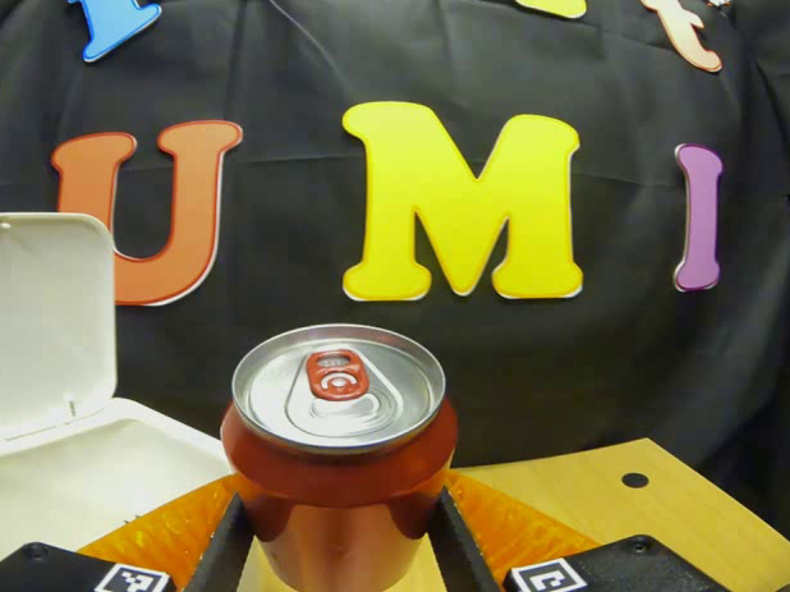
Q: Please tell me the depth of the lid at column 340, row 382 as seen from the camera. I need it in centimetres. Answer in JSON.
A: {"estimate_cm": 10.2}
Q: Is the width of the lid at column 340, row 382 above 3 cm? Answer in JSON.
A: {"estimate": true}
